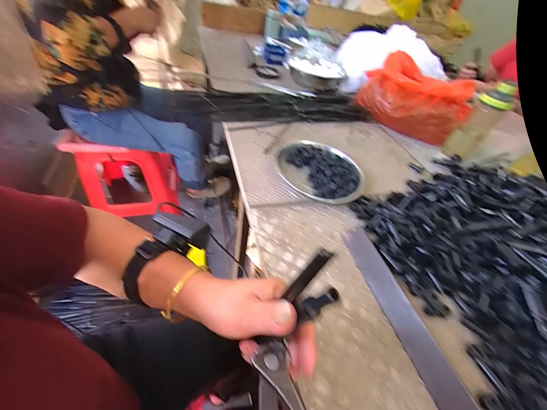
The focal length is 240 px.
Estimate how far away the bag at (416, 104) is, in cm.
72.8
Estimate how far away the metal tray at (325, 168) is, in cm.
49.5
